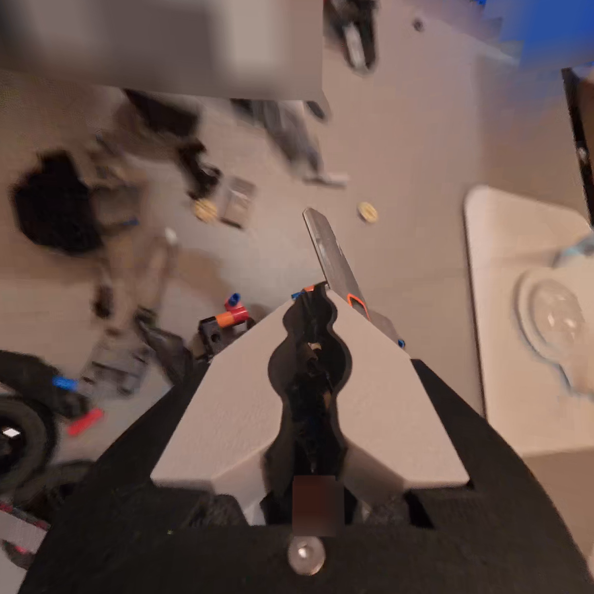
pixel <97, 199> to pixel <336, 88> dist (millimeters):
199
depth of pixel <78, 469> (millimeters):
141
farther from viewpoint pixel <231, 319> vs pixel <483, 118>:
pixel <483, 118>
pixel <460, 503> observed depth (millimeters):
55
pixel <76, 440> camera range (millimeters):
155
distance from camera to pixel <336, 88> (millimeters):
274
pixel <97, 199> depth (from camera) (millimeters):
183
